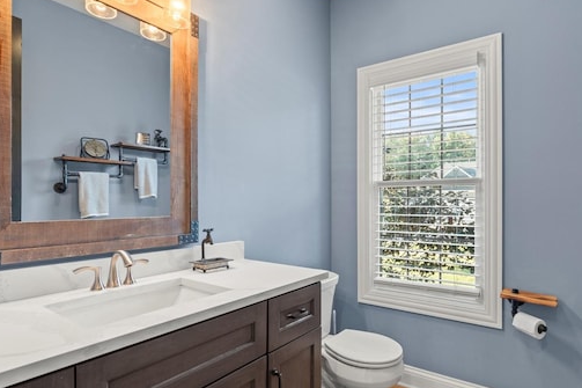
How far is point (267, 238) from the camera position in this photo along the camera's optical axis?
6.77 feet

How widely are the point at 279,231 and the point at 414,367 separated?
1272 mm

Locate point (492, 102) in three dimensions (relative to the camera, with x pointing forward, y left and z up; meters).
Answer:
(1.94, -1.17, 0.53)

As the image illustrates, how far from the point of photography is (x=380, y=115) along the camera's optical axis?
8.00 feet

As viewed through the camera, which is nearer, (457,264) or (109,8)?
(109,8)

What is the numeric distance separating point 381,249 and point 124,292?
1.68m

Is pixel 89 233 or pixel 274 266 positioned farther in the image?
pixel 274 266

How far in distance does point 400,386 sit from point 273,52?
229 centimetres

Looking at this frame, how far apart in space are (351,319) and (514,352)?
3.44 ft

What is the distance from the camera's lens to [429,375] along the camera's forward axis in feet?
7.01

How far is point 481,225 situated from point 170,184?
1.74 metres

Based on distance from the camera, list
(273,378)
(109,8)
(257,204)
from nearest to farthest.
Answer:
1. (273,378)
2. (109,8)
3. (257,204)

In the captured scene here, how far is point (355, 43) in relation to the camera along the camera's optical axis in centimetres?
254

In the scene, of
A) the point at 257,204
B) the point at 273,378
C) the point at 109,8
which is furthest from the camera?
the point at 257,204

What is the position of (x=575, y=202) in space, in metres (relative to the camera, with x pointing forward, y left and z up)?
(1.69, -1.48, -0.04)

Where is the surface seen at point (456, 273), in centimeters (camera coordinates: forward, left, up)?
(207, -103, -50)

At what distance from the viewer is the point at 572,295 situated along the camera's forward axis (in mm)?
1698

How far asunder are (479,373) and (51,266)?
7.29 feet

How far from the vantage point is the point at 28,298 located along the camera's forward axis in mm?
1160

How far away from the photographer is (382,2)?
7.88 ft

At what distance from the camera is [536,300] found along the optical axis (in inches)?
68.4

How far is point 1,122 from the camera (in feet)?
3.74
